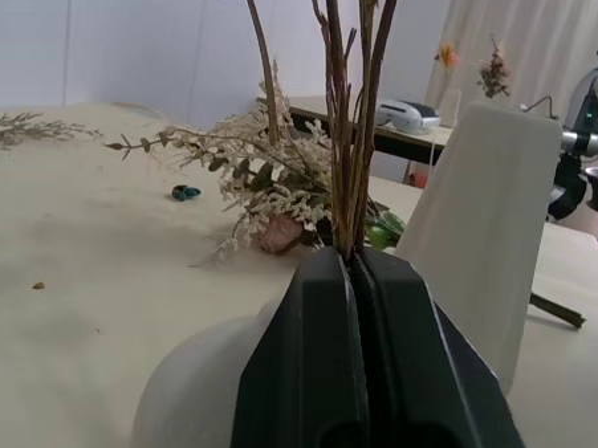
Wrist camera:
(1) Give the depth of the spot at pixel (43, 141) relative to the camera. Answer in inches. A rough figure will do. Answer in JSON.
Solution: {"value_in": 24}
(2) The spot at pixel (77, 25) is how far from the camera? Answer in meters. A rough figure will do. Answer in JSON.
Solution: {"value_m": 0.87}
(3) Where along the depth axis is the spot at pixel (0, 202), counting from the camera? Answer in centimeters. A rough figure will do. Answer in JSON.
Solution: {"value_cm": 41}
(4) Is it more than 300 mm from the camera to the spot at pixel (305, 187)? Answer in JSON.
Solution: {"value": true}
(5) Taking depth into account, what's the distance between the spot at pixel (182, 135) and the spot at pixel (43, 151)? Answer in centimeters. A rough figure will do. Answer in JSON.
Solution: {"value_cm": 27}
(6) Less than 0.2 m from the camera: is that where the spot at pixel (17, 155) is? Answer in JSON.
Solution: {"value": false}
